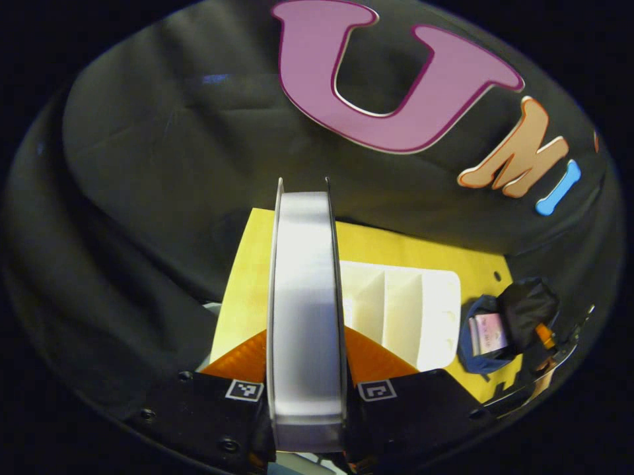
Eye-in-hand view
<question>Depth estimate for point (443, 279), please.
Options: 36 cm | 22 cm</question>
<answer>36 cm</answer>
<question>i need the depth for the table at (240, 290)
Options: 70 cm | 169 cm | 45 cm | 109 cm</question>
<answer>45 cm</answer>
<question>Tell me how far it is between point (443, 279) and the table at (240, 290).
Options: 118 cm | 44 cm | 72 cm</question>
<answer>44 cm</answer>
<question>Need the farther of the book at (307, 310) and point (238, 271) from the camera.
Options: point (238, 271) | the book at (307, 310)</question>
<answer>point (238, 271)</answer>
